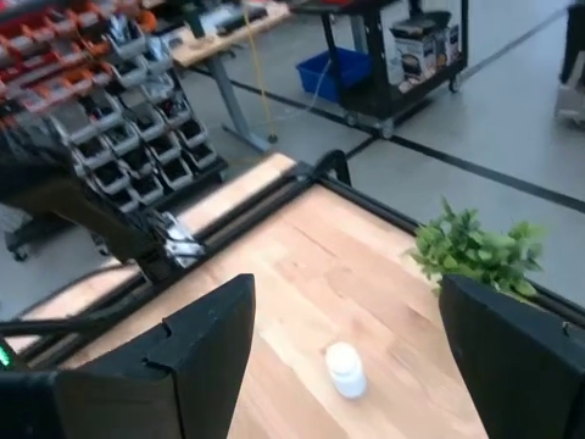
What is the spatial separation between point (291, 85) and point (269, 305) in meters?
3.105

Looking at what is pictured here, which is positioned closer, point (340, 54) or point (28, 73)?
point (28, 73)

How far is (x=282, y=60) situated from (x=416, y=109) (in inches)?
74.20

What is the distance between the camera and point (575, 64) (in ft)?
6.826

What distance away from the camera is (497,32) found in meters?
3.188

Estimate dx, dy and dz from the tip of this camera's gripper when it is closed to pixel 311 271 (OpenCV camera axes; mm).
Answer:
(19, 70, 573)

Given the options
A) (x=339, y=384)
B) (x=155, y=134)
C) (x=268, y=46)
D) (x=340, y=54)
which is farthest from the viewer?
(x=268, y=46)

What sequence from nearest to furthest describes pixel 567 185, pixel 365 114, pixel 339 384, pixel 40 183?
pixel 40 183
pixel 339 384
pixel 567 185
pixel 365 114

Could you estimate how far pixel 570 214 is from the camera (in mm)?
1666

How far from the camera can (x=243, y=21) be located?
2331 mm

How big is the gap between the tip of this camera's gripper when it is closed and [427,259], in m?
0.415

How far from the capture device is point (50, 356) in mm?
684

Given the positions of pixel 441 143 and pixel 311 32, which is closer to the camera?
pixel 441 143

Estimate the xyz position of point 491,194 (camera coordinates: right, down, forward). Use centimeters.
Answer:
(97.6, -12.2, 188.6)

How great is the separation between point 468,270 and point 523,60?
2965 mm

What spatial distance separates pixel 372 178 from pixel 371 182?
0.036 meters

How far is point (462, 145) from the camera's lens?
223.3 centimetres

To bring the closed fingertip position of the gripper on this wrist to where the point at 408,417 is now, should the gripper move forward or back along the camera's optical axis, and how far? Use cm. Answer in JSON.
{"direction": "forward", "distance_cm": 35.9}

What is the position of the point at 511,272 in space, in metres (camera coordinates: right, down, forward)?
(0.253, 0.061, 0.444)

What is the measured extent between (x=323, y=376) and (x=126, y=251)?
361 mm

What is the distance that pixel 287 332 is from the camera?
0.605 meters

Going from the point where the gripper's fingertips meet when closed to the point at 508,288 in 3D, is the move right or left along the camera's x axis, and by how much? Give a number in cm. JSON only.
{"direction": "right", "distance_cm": 23.2}

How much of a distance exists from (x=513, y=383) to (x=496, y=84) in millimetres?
3027

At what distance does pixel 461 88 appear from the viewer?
270.3cm

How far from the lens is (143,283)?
0.755m

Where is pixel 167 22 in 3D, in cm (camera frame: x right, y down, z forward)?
(-80.8, -127.7, 258.5)

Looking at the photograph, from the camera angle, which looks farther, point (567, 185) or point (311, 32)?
point (311, 32)
